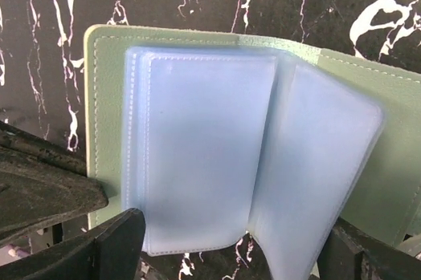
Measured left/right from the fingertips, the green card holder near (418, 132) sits 6.1 centimetres right.
